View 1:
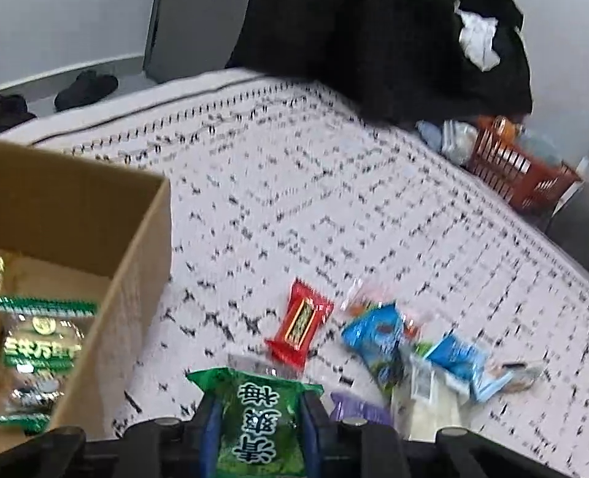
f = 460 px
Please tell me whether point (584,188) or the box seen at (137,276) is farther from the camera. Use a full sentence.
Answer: Of the pair point (584,188) and the box seen at (137,276), the one farther out is point (584,188).
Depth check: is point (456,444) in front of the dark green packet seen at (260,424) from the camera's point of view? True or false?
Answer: true
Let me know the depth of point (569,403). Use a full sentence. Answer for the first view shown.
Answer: Point (569,403) has a depth from the camera of 12.7 inches.
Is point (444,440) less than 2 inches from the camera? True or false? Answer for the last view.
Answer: false
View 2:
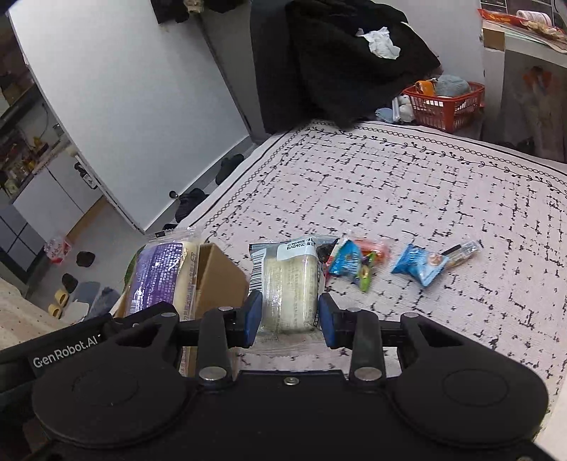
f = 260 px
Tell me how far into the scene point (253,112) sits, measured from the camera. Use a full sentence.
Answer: From where the picture was taken, point (253,112) is about 57.1 inches away.
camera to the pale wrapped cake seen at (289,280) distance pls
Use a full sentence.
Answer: From where the picture was taken, the pale wrapped cake seen at (289,280) is about 5.6 inches away.
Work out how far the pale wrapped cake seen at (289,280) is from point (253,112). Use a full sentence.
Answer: Point (253,112) lies at a distance from the pale wrapped cake seen at (289,280) of about 60.1 inches.
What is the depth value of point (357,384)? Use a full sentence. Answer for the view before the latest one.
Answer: The distance from the camera to point (357,384) is 11.4 inches.
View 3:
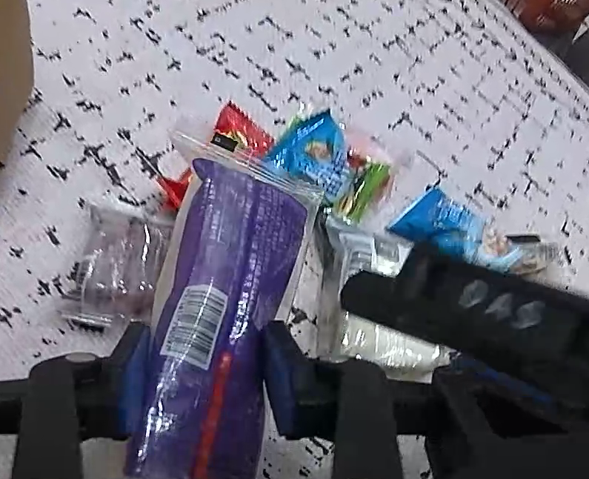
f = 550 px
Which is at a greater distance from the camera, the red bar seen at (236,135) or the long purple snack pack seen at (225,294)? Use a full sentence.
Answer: Looking at the red bar seen at (236,135) and the long purple snack pack seen at (225,294), the one further back is the red bar.
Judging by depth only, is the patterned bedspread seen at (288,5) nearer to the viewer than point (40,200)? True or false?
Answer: false
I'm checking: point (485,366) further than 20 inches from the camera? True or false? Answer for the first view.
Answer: false
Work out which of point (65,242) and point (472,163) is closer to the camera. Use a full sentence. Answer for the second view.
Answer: Of point (65,242) and point (472,163), the lower depth value goes to point (472,163).
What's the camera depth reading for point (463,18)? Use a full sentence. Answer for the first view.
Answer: The distance from the camera to point (463,18) is 24.1 inches.
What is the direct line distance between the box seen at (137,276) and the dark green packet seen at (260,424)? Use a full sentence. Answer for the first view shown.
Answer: A string stretched from the box seen at (137,276) to the dark green packet seen at (260,424) would measure 4.4 inches.
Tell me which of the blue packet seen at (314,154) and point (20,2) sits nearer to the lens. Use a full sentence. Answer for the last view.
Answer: Comparing the blue packet seen at (314,154) and point (20,2), the smaller distance from the camera belongs to point (20,2).
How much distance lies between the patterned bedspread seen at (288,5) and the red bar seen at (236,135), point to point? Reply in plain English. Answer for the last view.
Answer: Straight-line distance, the patterned bedspread seen at (288,5) to the red bar seen at (236,135): 5.4 inches.
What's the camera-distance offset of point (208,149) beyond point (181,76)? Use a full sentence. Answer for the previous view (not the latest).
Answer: The range offset of point (208,149) beyond point (181,76) is 11.6 inches.
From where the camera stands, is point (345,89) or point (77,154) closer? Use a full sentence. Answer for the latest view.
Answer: Of point (345,89) and point (77,154), the one in front from the camera's view is point (77,154).
